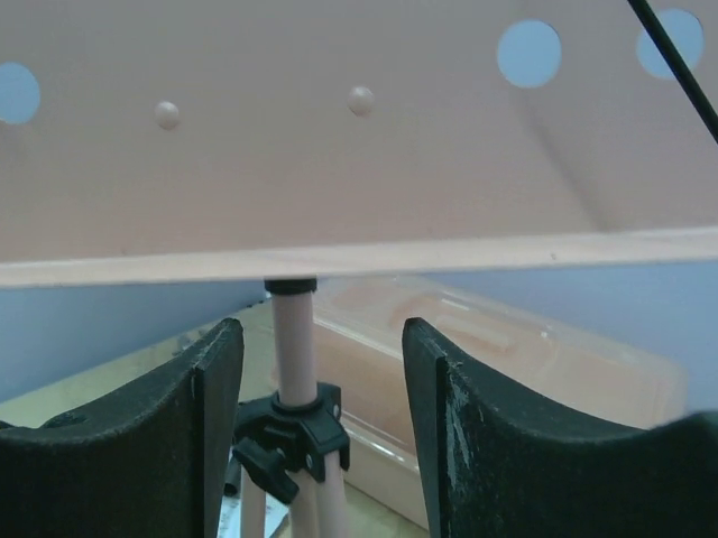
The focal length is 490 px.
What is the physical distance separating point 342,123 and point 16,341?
0.74m

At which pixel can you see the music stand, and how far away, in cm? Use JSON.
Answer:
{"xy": [293, 169], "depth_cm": 18.1}

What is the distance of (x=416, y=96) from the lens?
17.9 cm

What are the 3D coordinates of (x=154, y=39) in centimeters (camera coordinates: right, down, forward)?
(-7.5, -8.4, 17.5)

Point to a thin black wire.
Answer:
(715, 124)

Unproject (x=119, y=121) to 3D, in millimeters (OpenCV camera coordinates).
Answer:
(-91, -56, 179)

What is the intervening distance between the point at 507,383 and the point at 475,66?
0.416ft

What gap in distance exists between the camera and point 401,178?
18.2 centimetres

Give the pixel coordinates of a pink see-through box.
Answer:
(517, 359)

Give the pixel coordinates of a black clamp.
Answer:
[293,430]

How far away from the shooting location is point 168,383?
3.52 inches

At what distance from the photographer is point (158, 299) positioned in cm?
85.3

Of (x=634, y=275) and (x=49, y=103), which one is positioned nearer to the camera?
(x=49, y=103)

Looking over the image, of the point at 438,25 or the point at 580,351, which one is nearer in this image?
the point at 438,25

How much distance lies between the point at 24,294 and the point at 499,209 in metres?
0.74

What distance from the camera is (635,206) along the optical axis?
7.31 inches

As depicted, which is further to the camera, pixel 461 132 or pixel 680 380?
pixel 680 380

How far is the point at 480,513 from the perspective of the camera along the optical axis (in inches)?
3.03

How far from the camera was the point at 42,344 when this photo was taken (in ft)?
2.35

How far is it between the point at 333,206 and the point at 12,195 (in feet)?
0.41

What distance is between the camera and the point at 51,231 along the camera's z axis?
0.602 feet
